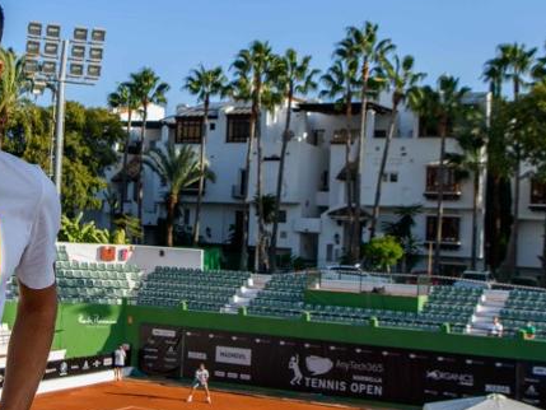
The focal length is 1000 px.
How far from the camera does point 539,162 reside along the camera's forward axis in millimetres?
49792

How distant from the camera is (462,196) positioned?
6447cm

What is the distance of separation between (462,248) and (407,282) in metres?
24.8

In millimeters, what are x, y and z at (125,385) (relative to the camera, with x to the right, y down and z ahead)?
(-5491, 6674, 36809)

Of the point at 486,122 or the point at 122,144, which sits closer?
the point at 486,122

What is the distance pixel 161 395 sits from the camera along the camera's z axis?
3508 centimetres

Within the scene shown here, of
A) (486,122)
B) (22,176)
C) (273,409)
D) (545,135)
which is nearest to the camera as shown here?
(22,176)

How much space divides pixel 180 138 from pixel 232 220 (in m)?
7.16

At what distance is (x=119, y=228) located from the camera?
209ft

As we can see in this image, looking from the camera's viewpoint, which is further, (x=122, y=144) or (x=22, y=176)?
(x=122, y=144)

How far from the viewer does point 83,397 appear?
111 feet

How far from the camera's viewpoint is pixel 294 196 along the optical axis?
69659mm

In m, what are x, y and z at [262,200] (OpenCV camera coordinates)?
(-0.76, -0.30, 67.04)

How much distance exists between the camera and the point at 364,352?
35.1 m

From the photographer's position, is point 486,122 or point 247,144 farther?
point 247,144

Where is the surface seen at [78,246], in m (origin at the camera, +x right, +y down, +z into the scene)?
(-8.65, 1.83, 43.84)

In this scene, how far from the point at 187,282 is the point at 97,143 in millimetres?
26696

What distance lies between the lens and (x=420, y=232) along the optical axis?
217 ft

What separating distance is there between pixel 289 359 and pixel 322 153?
116ft

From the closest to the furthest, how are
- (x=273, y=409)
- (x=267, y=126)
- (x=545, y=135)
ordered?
1. (x=273, y=409)
2. (x=545, y=135)
3. (x=267, y=126)

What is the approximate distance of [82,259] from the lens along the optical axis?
43983mm

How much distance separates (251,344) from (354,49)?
30395 millimetres

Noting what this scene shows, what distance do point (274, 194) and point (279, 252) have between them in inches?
161
